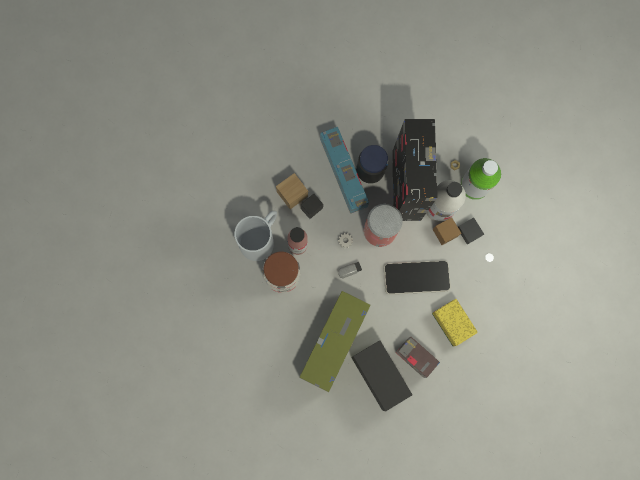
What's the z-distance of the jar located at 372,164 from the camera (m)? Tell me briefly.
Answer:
1.57 metres, roughly.
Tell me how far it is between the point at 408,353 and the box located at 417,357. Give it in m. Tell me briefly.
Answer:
It comes to 0.02 metres.
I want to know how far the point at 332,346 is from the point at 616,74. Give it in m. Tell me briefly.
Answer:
0.93 metres or so.
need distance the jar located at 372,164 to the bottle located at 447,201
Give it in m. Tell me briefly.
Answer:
~0.18 metres
